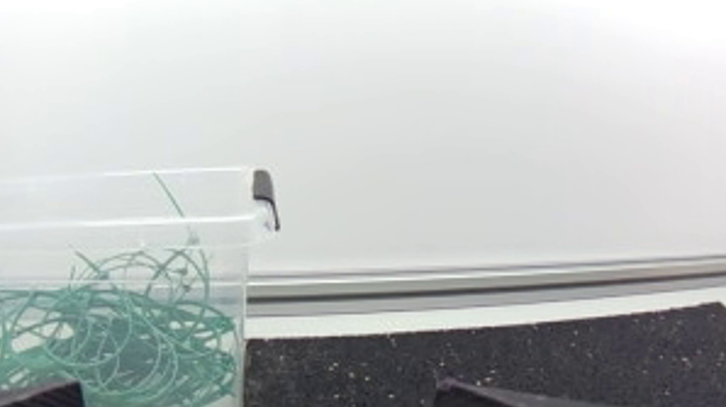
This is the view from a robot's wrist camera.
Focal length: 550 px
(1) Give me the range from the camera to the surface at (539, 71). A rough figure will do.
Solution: 64 centimetres
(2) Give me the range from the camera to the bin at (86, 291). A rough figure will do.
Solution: 29 centimetres
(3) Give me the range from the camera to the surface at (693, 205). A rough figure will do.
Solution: 73 centimetres
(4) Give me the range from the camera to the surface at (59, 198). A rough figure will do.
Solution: 43 centimetres
